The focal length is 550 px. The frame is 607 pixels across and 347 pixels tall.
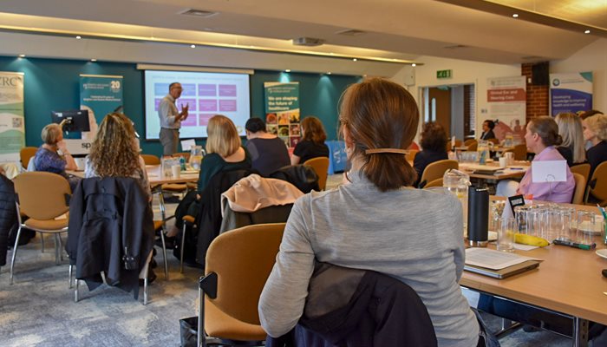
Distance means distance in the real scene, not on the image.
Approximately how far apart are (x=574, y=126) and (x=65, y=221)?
433cm

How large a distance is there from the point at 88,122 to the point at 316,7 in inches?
162

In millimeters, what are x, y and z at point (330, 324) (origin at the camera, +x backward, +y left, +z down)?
(-1261, -63, 345)

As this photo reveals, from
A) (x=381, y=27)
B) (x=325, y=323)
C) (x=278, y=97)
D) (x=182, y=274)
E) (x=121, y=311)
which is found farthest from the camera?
(x=278, y=97)

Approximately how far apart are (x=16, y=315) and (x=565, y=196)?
12.0ft

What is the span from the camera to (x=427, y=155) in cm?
536

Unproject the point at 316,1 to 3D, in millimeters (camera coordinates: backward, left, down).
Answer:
(-6824, -156, -2139)

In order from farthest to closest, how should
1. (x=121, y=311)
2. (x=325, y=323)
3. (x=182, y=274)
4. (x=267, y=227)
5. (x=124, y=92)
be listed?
(x=124, y=92), (x=182, y=274), (x=121, y=311), (x=267, y=227), (x=325, y=323)

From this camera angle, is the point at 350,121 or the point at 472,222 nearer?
the point at 350,121

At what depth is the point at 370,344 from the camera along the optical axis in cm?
127

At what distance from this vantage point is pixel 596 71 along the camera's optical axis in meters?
11.5

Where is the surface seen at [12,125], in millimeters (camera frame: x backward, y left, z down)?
(-9234, 4892, -809)

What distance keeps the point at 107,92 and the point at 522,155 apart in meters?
7.27

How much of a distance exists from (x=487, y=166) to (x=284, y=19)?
9.78 feet

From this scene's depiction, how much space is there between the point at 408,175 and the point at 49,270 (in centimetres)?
429

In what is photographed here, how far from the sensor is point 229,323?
7.16 ft

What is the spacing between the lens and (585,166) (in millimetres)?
4383

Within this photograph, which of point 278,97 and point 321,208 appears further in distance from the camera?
point 278,97

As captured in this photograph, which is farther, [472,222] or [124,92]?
[124,92]

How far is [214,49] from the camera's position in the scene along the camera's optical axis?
10.9 m

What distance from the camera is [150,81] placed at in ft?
35.6

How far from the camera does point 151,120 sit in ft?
35.9

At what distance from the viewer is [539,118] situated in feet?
12.9
